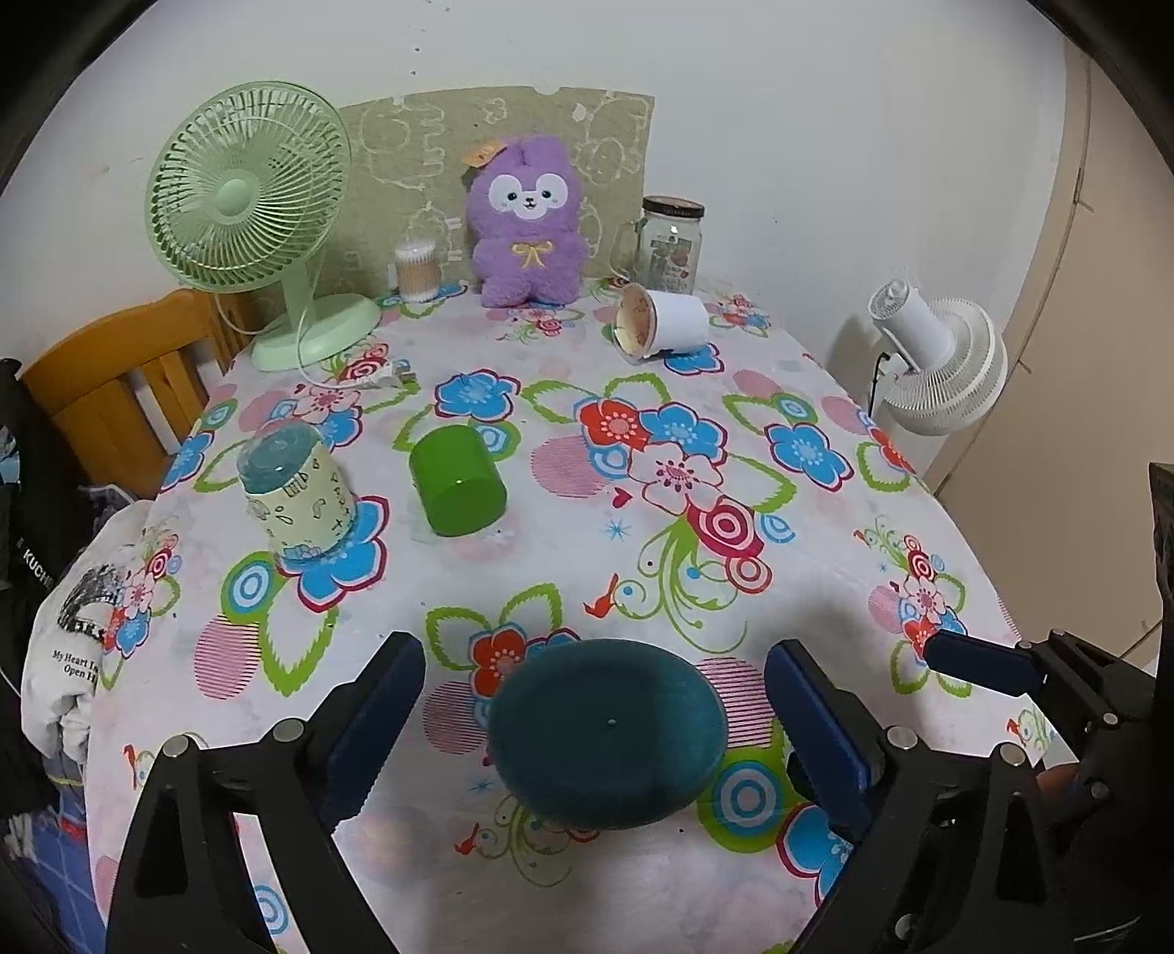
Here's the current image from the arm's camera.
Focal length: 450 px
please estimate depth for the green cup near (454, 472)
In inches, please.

The green cup near (454, 472) sits about 9.5in away.

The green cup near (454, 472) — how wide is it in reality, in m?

Approximately 0.048m.

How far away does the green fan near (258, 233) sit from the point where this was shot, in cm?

Somewhere near 26.0cm.

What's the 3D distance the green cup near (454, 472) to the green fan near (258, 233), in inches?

My estimate is 12.4in.

